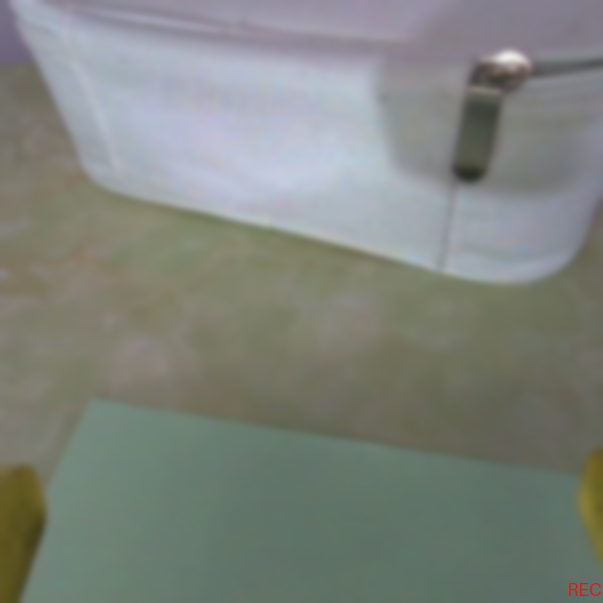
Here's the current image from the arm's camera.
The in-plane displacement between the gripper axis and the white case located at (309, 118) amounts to zero centimetres to the right and four centimetres up.
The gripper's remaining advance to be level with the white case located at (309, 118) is thirteen centimetres.
